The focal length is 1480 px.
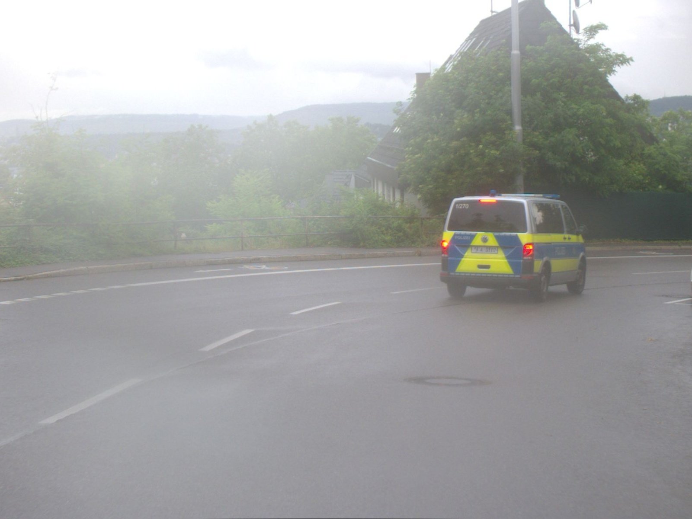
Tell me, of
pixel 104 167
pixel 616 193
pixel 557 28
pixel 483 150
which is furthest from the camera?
pixel 557 28

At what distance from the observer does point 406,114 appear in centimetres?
5088

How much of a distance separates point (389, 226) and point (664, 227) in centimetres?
1419

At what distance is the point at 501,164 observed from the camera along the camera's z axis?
46.1 m

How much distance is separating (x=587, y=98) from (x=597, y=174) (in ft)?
9.20

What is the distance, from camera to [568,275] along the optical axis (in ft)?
93.5

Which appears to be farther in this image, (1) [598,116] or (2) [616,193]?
(2) [616,193]

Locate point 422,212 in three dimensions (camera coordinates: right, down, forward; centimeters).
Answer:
(272, -167, 5271)

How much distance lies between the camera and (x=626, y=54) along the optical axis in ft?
166

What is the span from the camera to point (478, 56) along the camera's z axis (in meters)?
51.6

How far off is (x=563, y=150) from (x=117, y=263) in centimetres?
1960

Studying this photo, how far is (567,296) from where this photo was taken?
31292 millimetres

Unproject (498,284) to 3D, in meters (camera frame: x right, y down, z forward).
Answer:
(2.73, 0.44, 26.72)

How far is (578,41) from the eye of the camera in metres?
48.8

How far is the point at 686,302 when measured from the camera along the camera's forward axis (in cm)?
3065

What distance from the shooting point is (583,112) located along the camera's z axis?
48.3m

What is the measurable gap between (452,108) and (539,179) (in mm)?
4001

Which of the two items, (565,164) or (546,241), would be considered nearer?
(546,241)

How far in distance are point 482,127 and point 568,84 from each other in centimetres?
397

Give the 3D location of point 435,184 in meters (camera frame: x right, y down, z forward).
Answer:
(2.85, -2.38, 47.27)

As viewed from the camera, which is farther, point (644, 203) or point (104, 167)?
point (644, 203)

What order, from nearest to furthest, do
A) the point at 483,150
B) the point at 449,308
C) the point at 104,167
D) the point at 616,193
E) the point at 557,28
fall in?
the point at 449,308
the point at 104,167
the point at 483,150
the point at 616,193
the point at 557,28

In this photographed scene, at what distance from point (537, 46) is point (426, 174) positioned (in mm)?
7906
